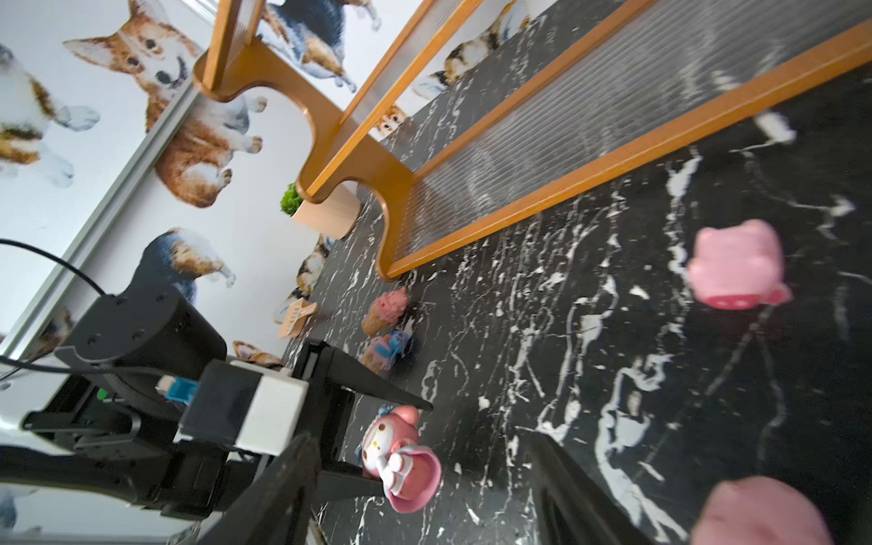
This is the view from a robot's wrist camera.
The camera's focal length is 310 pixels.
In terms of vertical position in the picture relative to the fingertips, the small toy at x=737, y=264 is further up.
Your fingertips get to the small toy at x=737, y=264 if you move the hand 0.146 m to the right, 0.029 m up and 0.068 m forward.
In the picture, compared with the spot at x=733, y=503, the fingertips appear higher.
